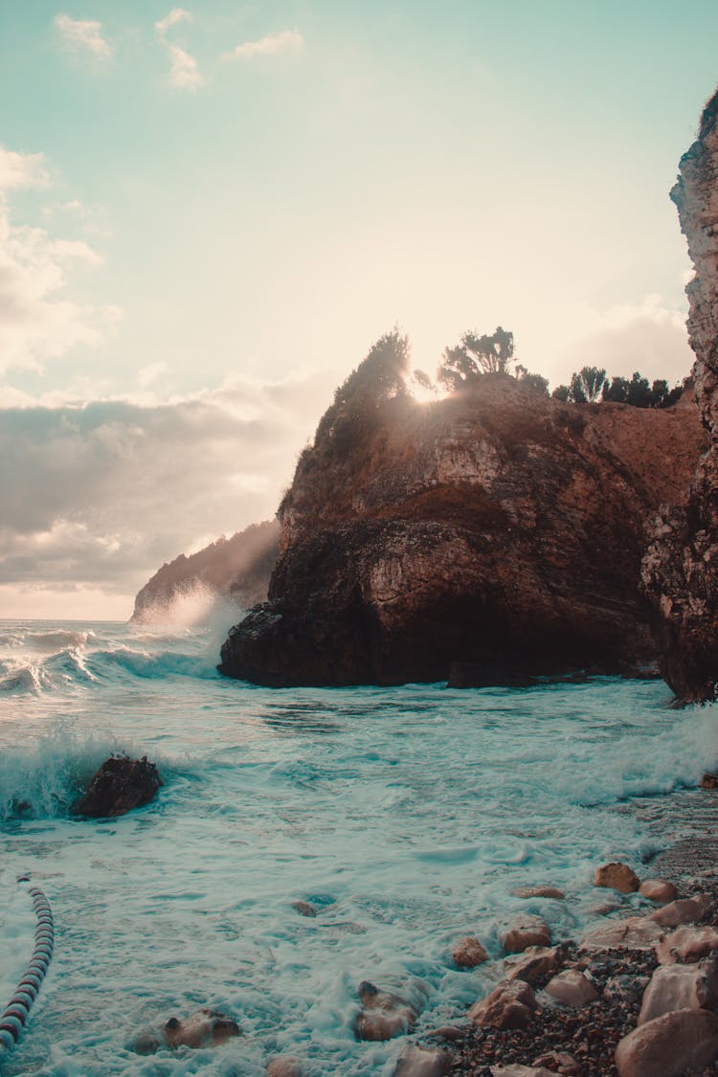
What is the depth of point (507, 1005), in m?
3.270
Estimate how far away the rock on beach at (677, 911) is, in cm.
418.4
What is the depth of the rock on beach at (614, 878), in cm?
484.8
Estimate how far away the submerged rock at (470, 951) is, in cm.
391.0
